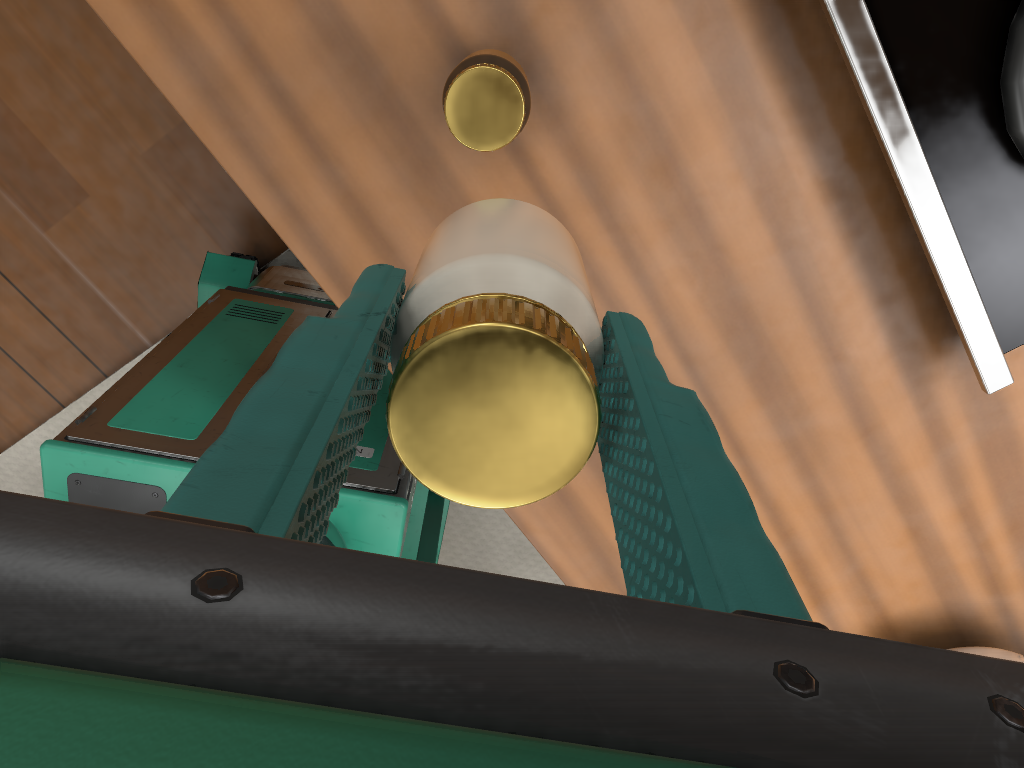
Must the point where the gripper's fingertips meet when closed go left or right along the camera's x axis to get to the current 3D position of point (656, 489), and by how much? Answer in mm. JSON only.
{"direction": "right", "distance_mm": 29}

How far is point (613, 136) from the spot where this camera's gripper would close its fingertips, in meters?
0.334

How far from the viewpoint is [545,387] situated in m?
0.156

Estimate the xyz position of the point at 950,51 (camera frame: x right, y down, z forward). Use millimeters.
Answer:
(265, -201, 441)

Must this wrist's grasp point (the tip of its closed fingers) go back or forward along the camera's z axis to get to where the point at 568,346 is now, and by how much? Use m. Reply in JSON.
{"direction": "back", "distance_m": 0.052}

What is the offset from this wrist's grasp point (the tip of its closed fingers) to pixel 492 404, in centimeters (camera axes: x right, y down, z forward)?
(-0.1, 2.0, -5.0)

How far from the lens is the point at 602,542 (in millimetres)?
654

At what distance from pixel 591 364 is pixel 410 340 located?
0.136ft

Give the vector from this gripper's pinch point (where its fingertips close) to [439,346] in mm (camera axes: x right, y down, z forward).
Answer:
(-11, 8, -56)

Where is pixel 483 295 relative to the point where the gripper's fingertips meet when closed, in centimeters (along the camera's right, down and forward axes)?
(-0.3, -0.4, -4.3)

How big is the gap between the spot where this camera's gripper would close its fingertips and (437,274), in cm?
3.4

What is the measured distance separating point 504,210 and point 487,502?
0.093 metres

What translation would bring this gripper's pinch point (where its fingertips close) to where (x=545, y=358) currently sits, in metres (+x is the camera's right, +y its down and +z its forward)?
(0.011, 0.010, -0.055)

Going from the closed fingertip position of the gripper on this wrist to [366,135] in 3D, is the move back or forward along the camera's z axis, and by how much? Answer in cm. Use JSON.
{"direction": "forward", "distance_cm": 28.9}

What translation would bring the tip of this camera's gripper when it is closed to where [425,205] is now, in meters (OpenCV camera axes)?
(-0.058, -0.111, 0.310)

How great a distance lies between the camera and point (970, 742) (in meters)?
0.072

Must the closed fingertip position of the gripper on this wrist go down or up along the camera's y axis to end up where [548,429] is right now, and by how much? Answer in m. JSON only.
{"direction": "down", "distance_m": 0.026}

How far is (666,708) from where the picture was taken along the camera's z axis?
68 millimetres

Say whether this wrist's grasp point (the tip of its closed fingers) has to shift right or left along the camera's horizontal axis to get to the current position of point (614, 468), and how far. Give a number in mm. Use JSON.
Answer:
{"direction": "right", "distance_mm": 26}
